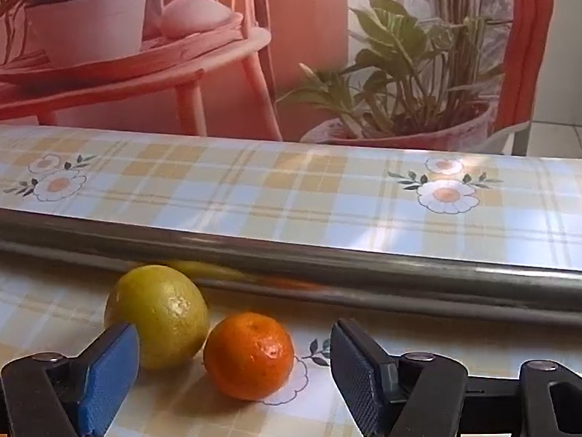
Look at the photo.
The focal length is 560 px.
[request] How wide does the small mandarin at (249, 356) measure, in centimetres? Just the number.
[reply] 3.8
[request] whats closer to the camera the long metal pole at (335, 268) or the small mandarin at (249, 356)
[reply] small mandarin
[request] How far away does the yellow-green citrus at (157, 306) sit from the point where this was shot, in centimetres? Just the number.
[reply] 23.5
